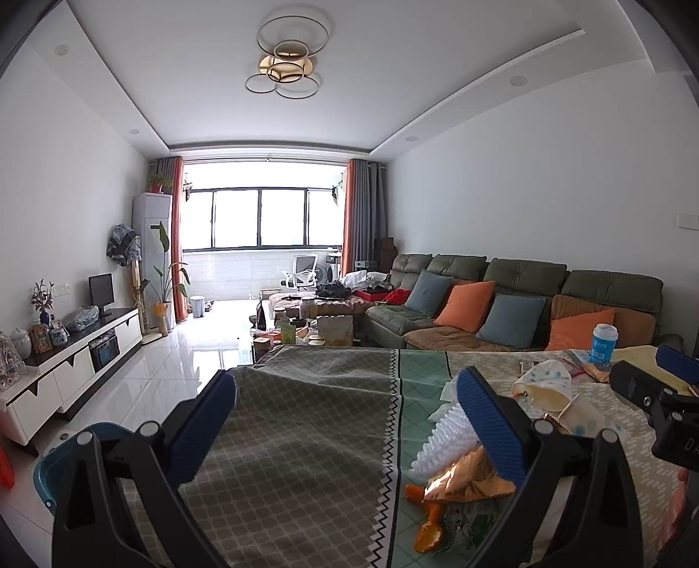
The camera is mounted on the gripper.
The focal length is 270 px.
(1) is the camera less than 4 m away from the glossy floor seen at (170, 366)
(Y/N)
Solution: Y
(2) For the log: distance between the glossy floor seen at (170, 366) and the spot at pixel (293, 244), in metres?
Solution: 3.45 m
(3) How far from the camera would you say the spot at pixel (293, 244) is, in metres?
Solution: 4.98 m
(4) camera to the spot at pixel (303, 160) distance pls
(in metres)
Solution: 3.63 m
